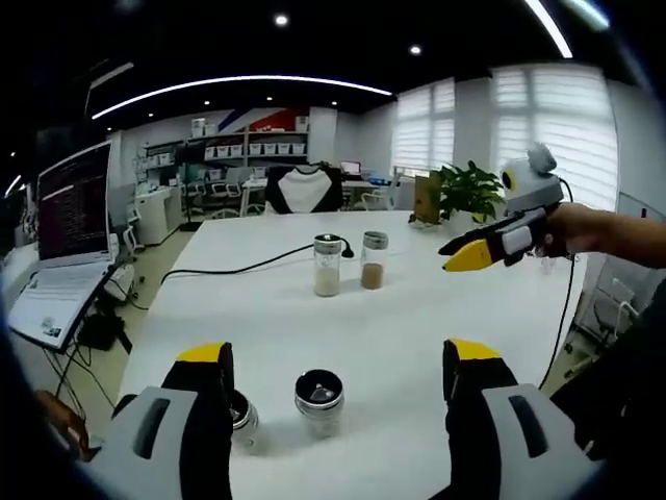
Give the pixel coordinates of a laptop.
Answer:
(66, 250)

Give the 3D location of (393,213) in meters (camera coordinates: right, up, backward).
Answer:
(0.337, 0.217, -1.335)

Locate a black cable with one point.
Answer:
[233,270]

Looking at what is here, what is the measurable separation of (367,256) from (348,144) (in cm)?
524.6

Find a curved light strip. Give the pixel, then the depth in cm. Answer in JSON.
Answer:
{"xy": [239, 78], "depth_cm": 254.5}

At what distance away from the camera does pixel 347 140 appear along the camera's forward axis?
4.996 meters

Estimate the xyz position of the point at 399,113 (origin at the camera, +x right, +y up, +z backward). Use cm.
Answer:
(115.3, 263.1, -359.5)

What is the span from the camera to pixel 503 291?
478 mm

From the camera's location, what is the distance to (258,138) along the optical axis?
4239 mm

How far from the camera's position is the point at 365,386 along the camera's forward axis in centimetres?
25.0

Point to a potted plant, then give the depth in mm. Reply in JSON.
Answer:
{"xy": [468, 194], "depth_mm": 850}

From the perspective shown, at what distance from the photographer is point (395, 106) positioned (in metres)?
3.639

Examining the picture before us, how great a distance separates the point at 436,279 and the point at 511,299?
22.8 centimetres

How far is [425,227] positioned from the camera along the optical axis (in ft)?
3.379

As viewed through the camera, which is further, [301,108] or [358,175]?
[301,108]

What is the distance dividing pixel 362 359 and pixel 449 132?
10.945 feet

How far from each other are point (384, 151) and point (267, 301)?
4.540 m

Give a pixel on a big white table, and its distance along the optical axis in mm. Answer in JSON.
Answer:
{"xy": [416, 314], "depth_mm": 407}

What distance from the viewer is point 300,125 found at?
4414 millimetres

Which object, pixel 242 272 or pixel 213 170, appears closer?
pixel 242 272

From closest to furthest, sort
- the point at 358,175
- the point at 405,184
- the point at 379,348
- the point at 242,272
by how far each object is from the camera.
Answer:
1. the point at 379,348
2. the point at 242,272
3. the point at 405,184
4. the point at 358,175

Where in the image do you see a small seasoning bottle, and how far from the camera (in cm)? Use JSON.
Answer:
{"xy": [321, 400], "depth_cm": 15.1}

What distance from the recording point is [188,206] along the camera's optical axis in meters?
3.036
